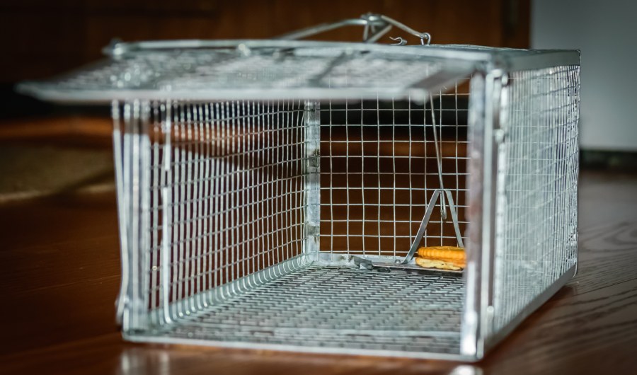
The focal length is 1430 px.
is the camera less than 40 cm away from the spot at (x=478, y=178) no
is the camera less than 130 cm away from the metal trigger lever yes
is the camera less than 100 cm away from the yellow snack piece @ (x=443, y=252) yes
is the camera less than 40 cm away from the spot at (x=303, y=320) no
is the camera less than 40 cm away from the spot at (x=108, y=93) no
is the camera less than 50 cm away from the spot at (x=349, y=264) no
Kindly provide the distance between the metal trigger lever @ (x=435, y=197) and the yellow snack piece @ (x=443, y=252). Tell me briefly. Approximately 2.9 cm.
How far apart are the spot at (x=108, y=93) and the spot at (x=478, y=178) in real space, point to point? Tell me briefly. It comes to 15.4 cm.
